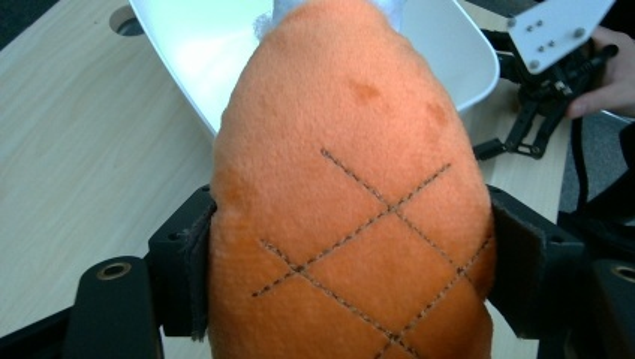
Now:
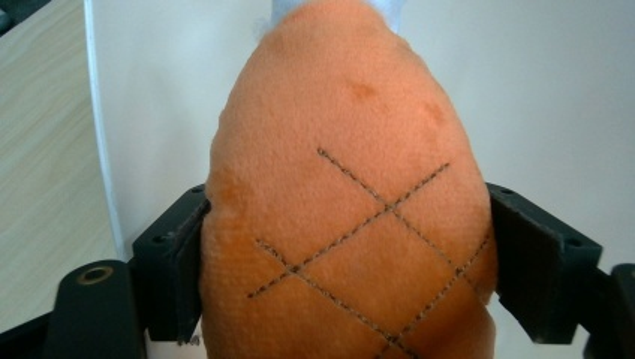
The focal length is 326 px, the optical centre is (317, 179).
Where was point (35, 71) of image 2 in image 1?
[47, 53]
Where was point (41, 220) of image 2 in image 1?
[71, 143]
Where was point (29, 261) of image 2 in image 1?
[68, 168]
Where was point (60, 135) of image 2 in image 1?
[73, 90]
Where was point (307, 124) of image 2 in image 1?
moved
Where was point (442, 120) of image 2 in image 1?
moved
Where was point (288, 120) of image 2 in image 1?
moved
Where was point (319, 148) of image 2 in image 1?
moved
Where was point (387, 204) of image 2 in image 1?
moved
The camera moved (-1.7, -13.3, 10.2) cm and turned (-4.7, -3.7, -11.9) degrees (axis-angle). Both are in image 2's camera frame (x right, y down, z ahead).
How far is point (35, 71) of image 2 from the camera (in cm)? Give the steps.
Match in image 1: (47, 53)
Lens distortion: small
With the camera's turn undone = (47, 53) rotated by (4.7, 3.7, 11.9) degrees = (104, -23)
Parallax in y = -23 - 71 = -94 px
Pixels from centre = -23 - 179 = -202 px
Depth = (focal length × move down - pixels from centre × move ahead) / parallax = (326 × (-13.3) - (-202) × 10.2) / (-94) = (-4335.8 - (-2060.4)) / (-94) = -2275.4 / (-94) = 24.2 cm
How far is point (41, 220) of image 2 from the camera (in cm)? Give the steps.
Match in image 1: (71, 143)
Lens distortion: small
With the camera's turn undone = (71, 143) rotated by (4.7, 3.7, 11.9) degrees = (113, 71)
Parallax in y = 71 - 220 = -149 px
Pixels from centre = 71 - 179 = -108 px
Depth = (focal length × move down - pixels from centre × move ahead) / parallax = (326 × (-13.3) - (-108) × 10.2) / (-149) = (-4335.8 - (-1101.6)) / (-149) = -3234.2 / (-149) = 21.7 cm
